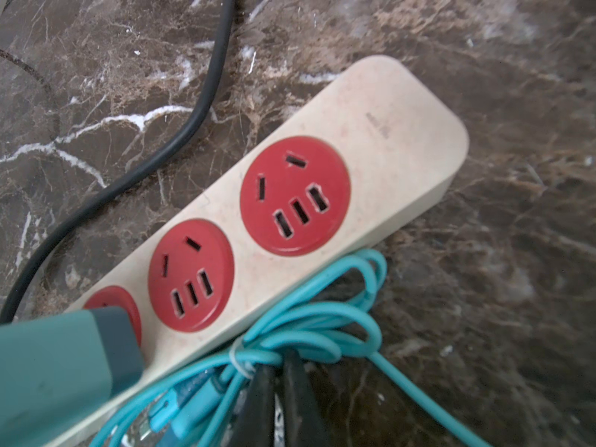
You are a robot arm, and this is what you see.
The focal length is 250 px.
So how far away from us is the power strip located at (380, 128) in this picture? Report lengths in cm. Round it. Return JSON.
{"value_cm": 8}

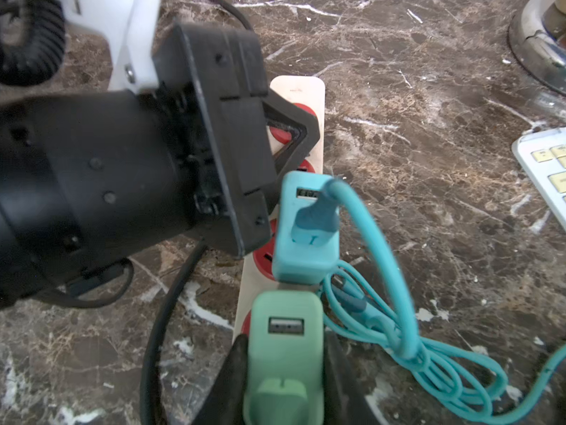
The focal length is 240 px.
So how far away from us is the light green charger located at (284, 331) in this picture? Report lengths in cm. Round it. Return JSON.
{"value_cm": 8}

